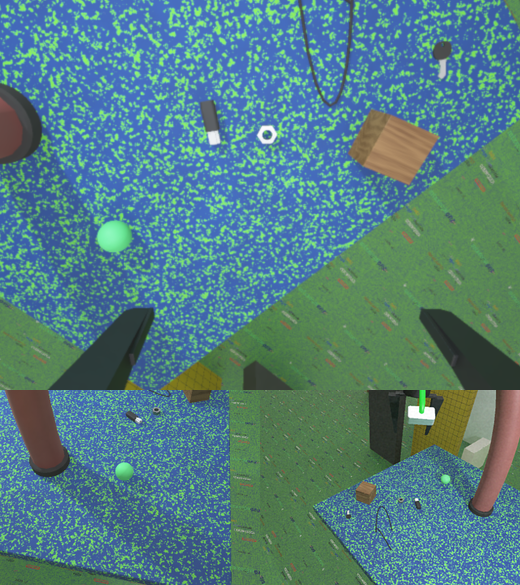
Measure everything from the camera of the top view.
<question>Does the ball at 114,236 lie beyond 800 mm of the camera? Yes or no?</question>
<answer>no</answer>
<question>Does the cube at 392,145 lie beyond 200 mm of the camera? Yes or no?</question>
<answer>yes</answer>
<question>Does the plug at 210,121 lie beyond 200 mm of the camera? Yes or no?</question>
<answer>yes</answer>
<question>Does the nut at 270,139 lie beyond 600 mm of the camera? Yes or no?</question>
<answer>no</answer>
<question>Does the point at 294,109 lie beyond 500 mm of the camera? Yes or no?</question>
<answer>no</answer>
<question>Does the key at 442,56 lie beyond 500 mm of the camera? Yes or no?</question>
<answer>no</answer>
